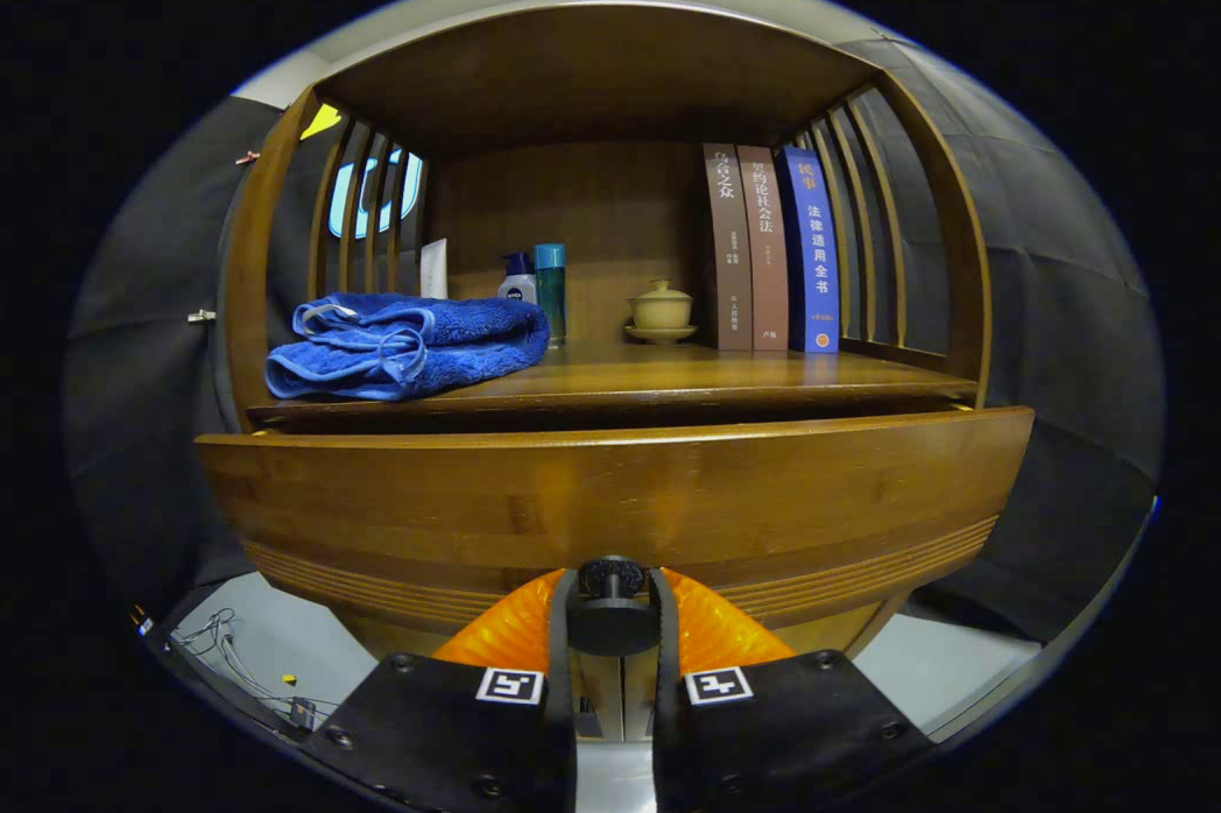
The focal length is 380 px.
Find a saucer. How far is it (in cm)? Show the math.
Pixel: (663, 337)
Edges: (630, 334), (687, 335)
Span in the image = √((687 − 630)² + (335 − 334)²) = 57 px
True span ≈ 6.6 cm
Depth = focal length × true span ÷ span in the image = 380 × 6.6 ÷ 57 = 44.0 cm
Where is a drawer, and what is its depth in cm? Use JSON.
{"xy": [609, 497], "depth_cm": 14.1}
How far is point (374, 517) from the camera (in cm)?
14.0
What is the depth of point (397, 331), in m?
0.191
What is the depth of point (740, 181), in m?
0.304
